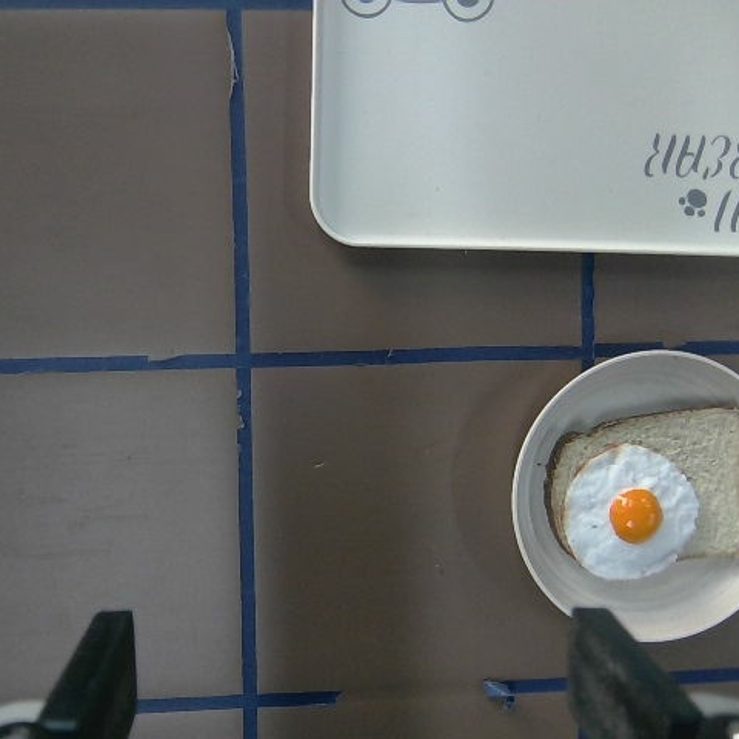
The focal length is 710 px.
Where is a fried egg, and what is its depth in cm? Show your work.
Pixel: (630, 508)
Endpoints: (590, 572), (664, 458)
Apparent size = sqrt((664 - 590)**2 + (572 - 458)**2) = 136 px
Physical size ~ 9.1 cm
Distance from the camera = focal length * physical size / apparent size = 710 * 9.1 / 136 = 47.5 cm
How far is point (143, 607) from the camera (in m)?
0.49
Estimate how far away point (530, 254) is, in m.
0.49
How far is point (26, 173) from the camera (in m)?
0.47
